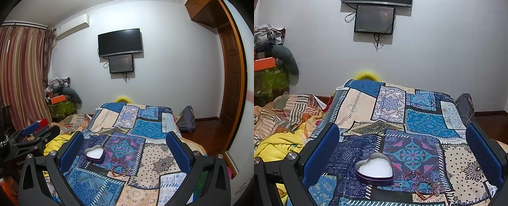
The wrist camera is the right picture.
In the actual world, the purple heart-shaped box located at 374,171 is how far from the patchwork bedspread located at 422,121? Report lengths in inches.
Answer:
roughly 18.7 in
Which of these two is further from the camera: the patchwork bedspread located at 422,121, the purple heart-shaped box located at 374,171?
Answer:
the patchwork bedspread
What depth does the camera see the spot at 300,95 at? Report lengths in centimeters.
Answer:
roughly 107.9 cm
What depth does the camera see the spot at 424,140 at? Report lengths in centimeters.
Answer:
roughly 50.4 cm
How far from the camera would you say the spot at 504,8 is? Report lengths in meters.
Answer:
roughly 1.193 m
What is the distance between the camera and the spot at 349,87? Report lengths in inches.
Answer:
roughly 34.2 in
